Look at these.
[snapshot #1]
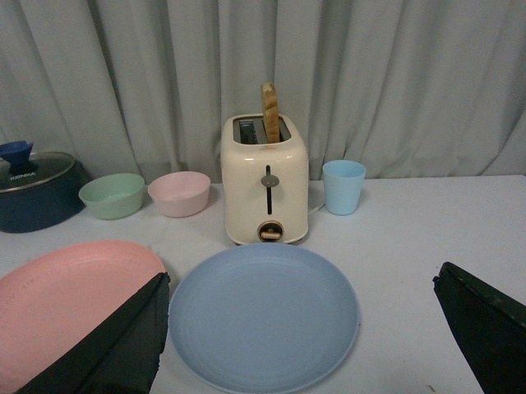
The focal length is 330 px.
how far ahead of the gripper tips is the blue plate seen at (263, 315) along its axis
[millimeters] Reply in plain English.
I'd say 204 mm.

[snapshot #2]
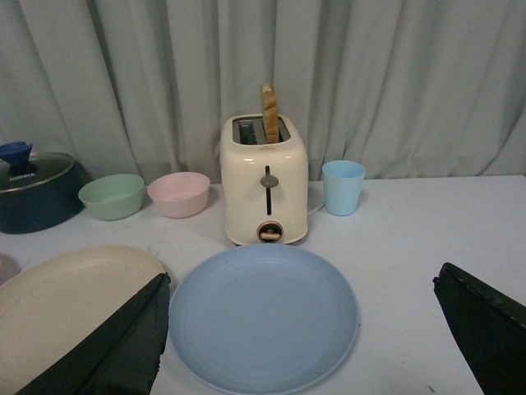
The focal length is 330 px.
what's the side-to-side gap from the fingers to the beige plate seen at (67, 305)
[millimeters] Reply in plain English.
Probably 268 mm left.

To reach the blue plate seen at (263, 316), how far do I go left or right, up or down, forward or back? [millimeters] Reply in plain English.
It's 9 mm left, 258 mm down and 205 mm forward.

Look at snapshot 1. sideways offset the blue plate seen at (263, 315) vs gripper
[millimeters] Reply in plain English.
Roughly 9 mm left for the blue plate seen at (263, 315).

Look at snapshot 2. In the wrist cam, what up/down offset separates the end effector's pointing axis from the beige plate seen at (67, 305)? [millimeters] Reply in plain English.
You need 264 mm down.

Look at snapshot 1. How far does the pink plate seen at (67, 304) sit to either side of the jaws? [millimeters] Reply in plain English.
About 268 mm left, I think.

